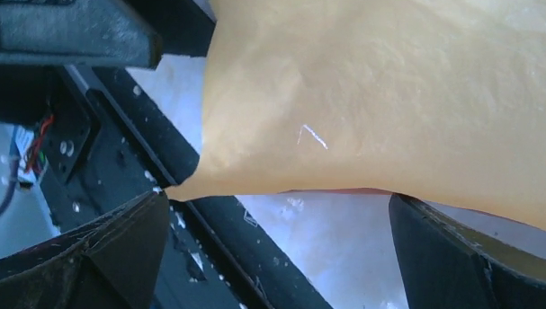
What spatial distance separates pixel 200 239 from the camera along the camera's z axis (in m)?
0.26

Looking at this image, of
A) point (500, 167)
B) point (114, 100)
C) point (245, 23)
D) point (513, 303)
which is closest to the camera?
point (513, 303)

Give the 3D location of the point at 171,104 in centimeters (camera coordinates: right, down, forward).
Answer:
(-7.4, -3.7, 28.7)

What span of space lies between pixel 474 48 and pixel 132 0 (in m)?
0.20

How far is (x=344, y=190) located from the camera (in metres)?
0.20

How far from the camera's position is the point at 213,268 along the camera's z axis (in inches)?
9.54

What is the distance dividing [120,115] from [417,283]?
0.963 ft

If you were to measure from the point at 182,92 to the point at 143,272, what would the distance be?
0.18 m

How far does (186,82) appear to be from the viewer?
279 millimetres

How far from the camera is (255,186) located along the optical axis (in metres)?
0.21

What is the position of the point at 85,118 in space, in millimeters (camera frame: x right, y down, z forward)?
(-164, -32, 344)

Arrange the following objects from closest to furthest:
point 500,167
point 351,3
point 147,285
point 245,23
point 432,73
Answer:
point 147,285
point 500,167
point 432,73
point 351,3
point 245,23

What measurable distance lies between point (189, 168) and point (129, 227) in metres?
0.17

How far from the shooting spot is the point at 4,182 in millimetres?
437

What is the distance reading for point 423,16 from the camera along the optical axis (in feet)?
0.58

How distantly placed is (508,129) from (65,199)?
0.35m

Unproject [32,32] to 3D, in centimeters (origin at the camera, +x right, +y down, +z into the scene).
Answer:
(-9.2, -4.7, 15.0)

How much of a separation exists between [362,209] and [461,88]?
0.07m

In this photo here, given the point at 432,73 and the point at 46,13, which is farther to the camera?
the point at 432,73

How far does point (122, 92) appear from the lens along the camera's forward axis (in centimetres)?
34.7

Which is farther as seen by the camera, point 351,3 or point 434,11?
point 351,3

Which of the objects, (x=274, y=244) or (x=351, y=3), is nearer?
(x=351, y=3)

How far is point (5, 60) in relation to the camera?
0.15 metres
